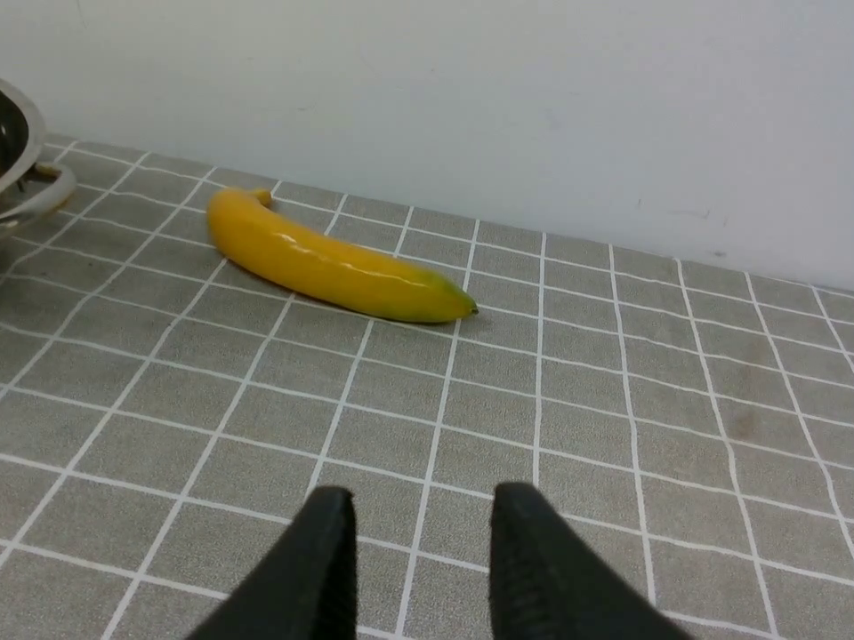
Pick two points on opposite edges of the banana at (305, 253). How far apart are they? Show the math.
True span ≈ 16.7 cm
Edges: (207, 206), (445, 321)
Span in pixels = √((445 - 207)² + (321 - 206)²) = 264 px
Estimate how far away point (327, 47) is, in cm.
55.4
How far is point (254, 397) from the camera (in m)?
0.398
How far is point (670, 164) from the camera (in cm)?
56.4
